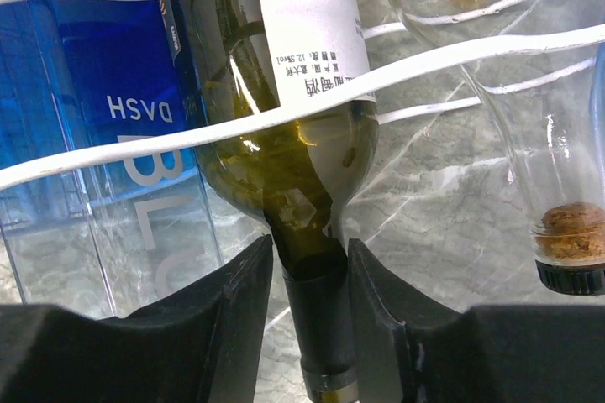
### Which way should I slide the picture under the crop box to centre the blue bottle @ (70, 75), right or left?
right

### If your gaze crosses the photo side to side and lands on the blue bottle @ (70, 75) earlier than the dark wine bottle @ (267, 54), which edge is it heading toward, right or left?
right

